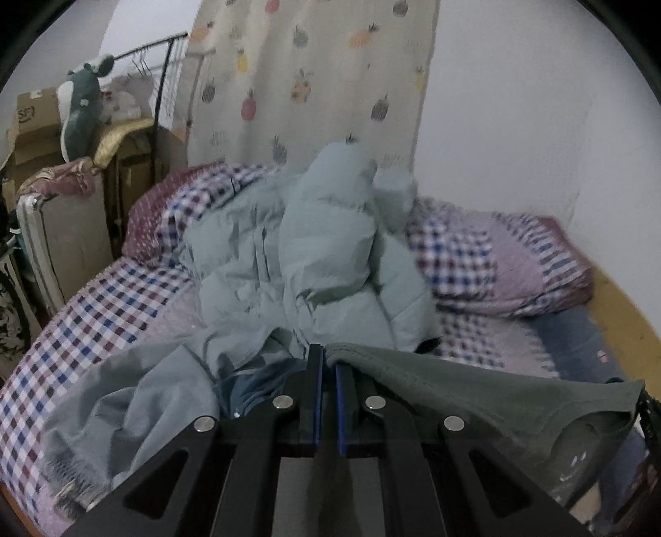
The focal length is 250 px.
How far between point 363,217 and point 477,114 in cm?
92.8

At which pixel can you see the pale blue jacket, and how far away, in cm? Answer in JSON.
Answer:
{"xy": [314, 256], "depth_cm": 44.6}

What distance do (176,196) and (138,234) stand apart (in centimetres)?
17.4

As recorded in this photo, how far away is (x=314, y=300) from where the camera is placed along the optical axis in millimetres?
450

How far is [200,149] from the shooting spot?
1.010 m

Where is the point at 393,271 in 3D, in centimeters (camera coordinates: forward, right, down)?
(49.0, 13.3, -3.0)

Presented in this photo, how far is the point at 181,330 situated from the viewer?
0.493 m

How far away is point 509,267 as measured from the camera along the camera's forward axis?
692 mm

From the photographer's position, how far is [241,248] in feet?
1.918

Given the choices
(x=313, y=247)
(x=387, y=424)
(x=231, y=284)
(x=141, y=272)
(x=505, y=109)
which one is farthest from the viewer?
(x=505, y=109)

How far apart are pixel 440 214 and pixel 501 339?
48.1cm

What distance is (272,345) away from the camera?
1.490 feet

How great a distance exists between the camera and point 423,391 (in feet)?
0.278

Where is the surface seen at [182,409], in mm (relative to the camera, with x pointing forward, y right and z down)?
(306, -215, 185)

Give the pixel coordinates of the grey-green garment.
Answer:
(475,393)

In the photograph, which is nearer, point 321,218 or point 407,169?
point 321,218

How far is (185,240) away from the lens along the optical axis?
2.106 ft

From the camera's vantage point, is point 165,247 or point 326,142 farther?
point 326,142

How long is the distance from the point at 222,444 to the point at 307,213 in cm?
46.5
